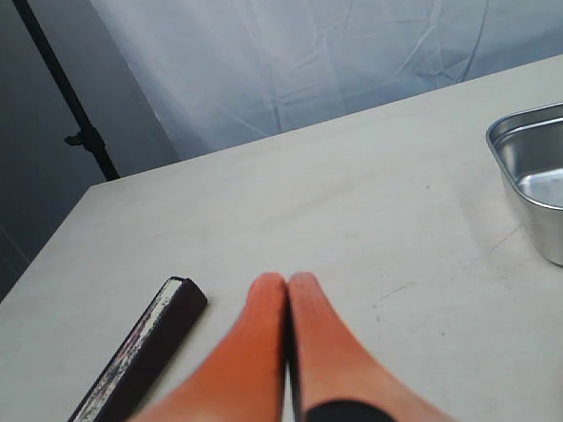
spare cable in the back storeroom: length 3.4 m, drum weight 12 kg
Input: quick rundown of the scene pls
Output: A pale tabletop fills most of the view, with a dark item with a speckled pale top on the left and a silvery metal container partly in view on the right. Blurry orange-red gripper fingers reach in from the bottom. Behind the table are a light plastic-like sheet and a dark pole.
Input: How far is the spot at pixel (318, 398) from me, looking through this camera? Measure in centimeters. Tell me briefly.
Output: It's 7 cm away.
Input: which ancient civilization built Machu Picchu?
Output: The Inca built Machu Picchu.
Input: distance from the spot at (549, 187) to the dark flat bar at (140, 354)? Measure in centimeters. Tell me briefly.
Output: Close to 37 cm.
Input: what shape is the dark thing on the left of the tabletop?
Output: It's a long, narrow bar shape.
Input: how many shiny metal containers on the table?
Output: There is one, at the right edge of the view.
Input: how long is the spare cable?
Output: 3.4 m
